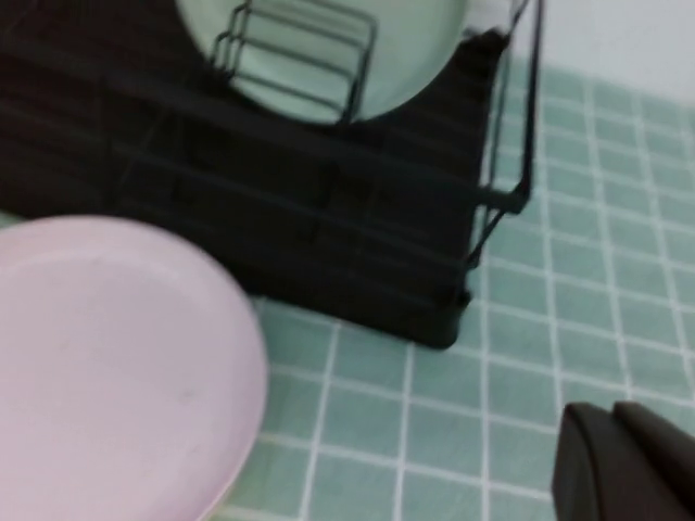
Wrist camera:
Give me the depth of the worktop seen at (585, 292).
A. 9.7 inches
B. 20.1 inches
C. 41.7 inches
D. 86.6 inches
B
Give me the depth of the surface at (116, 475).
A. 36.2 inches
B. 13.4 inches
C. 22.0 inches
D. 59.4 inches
B
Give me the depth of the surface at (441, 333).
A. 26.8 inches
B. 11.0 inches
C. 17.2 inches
C
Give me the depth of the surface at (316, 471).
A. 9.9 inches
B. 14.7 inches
B
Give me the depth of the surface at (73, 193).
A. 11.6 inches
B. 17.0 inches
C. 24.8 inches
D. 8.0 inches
B
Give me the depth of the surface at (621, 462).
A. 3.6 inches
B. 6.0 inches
A
